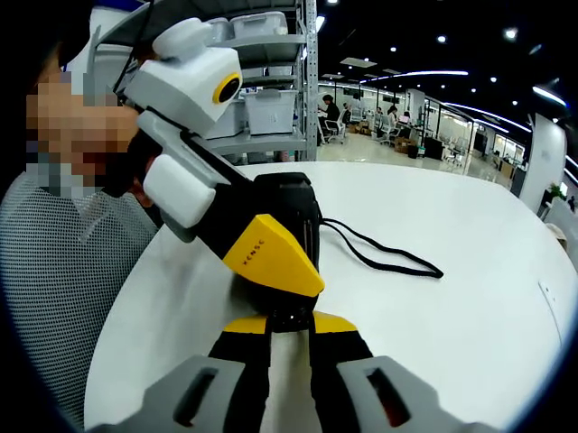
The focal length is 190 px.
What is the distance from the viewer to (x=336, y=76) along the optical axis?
15.094 ft

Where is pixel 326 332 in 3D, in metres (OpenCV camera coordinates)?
(0.016, 0.052, 0.080)

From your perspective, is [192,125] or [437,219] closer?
[192,125]

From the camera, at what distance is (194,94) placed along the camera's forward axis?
8.1cm

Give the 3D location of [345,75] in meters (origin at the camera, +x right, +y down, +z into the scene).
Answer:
(1.671, -4.682, 4.504)

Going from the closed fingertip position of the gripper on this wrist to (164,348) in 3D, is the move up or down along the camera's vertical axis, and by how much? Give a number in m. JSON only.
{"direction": "down", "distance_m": 0.032}

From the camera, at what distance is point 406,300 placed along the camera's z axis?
0.131 meters

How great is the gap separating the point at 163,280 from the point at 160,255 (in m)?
0.043

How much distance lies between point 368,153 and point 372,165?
347.3 centimetres

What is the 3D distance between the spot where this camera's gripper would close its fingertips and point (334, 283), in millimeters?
44

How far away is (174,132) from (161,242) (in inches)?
6.47

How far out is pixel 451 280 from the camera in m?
0.138

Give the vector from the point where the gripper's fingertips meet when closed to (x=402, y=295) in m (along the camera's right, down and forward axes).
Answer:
(0.090, 0.000, 0.011)

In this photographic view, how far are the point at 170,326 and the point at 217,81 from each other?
0.595 feet

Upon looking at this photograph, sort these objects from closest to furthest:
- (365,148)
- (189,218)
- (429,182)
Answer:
(189,218)
(429,182)
(365,148)

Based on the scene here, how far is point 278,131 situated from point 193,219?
103.9 cm

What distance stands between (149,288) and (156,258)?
44 millimetres

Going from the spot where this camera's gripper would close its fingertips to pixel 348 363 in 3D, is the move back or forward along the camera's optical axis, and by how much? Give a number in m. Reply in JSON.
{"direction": "back", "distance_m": 0.070}

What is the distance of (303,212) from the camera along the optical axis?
0.335ft

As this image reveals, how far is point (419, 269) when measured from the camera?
0.158m

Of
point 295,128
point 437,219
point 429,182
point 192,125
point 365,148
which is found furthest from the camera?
point 365,148

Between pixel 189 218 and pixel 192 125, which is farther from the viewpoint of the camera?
pixel 192 125

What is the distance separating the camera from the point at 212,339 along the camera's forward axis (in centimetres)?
11.0

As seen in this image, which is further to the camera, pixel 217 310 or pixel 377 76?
pixel 377 76

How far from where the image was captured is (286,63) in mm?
990

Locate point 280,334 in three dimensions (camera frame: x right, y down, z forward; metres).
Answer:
(-0.008, 0.077, 0.117)

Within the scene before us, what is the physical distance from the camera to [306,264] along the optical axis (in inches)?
3.24
